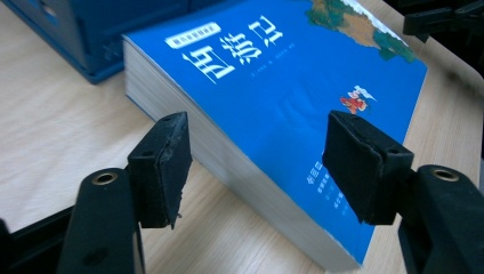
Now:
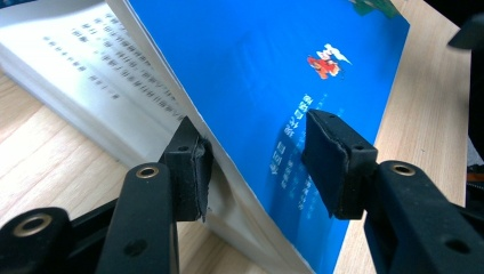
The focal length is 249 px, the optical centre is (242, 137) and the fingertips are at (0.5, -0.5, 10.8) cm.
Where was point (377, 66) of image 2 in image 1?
[399, 102]
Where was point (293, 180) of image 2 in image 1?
[329, 187]
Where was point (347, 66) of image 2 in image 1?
[373, 103]
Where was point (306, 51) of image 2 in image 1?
[338, 93]
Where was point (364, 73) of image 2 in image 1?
[389, 108]
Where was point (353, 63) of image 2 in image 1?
[378, 100]
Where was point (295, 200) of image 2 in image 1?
[330, 201]
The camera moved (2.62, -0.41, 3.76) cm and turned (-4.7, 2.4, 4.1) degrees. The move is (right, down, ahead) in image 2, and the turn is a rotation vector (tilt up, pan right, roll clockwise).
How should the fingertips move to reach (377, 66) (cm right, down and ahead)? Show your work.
Match in image 1: (399, 102)
Lens distortion: small
Without the rotation = (399, 102) rotated by (4.7, -2.4, -4.1) degrees = (384, 71)
Disparity in x = 384 - 377 = 7 px, too small to triangulate
Depth ≈ 17.0 cm
Right of the camera = (x - centre x) × depth / focal length = (377 - 242) × 17.0 / 249 = 9.2 cm
Down from the camera = (y - centre y) × depth / focal length = (66 - 137) × 17.0 / 249 = -4.8 cm
Offset = (right, down, depth) - fingertips = (9.2, -4.8, 17.0) - (0.5, -0.5, 10.8) = (8.7, -4.3, 6.2) cm
Between the fingers? no
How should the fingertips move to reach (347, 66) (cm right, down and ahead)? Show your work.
Match in image 1: (373, 103)
Lens distortion: small, but the point shifts too little to triangulate reliably
Depth ≈ 15.7 cm
Right of the camera = (x - centre x) × depth / focal length = (347 - 242) × 15.7 / 249 = 6.6 cm
Down from the camera = (y - centre y) × depth / focal length = (66 - 137) × 15.7 / 249 = -4.5 cm
Offset = (right, down, depth) - fingertips = (6.6, -4.5, 15.7) - (0.5, -0.5, 10.8) = (6.1, -4.0, 4.9) cm
Between the fingers? no
